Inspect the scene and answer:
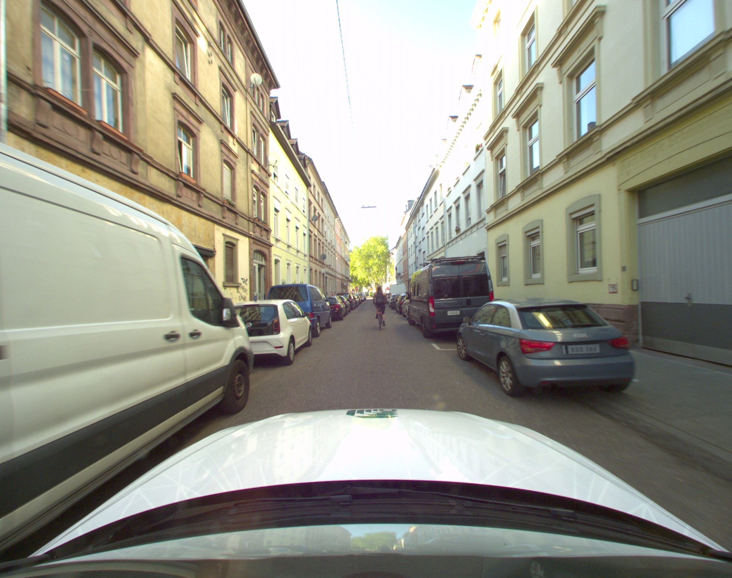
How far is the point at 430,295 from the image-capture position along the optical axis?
942 centimetres

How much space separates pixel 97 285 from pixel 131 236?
56cm

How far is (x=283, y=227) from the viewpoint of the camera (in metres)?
21.6

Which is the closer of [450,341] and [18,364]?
[18,364]

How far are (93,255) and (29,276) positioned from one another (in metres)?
0.47

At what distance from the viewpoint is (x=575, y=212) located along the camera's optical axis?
8683 millimetres

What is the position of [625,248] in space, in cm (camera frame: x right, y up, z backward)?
(584, 90, -693)

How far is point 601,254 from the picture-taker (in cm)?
766

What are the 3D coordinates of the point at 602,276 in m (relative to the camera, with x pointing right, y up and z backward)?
(5.89, 0.30, -7.65)

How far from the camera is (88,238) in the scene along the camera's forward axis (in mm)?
2094

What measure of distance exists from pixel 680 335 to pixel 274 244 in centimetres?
1834

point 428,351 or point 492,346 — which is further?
point 428,351

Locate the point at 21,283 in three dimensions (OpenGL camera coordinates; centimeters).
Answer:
(-182, 3, -165)

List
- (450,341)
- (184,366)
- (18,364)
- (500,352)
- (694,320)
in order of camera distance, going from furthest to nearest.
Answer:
(450,341)
(694,320)
(500,352)
(184,366)
(18,364)

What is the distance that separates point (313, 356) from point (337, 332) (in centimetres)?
473

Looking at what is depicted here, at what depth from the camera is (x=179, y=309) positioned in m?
3.03

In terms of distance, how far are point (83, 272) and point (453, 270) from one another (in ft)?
28.6

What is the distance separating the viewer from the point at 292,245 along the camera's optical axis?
919 inches

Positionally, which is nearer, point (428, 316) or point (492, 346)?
point (492, 346)

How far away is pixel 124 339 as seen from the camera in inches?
89.4

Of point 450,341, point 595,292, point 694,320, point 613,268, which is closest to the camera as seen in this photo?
point 694,320

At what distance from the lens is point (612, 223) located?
7.30m

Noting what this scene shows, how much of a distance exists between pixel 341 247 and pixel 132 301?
2283 inches
